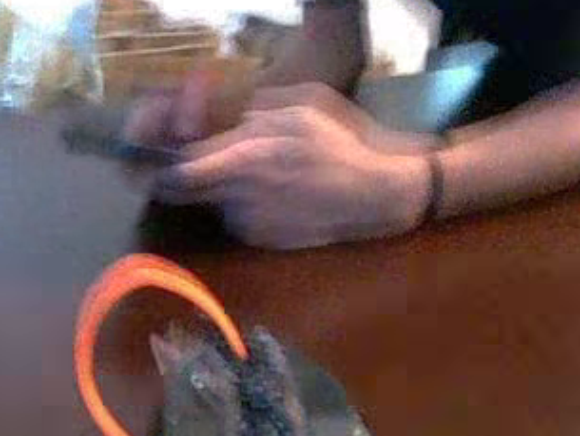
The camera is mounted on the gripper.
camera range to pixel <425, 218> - 0.47 meters
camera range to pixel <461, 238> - 0.46 meters
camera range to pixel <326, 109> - 0.45 meters
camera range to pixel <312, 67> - 0.78 meters
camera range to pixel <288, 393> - 0.09 meters
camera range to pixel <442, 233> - 0.46 meters
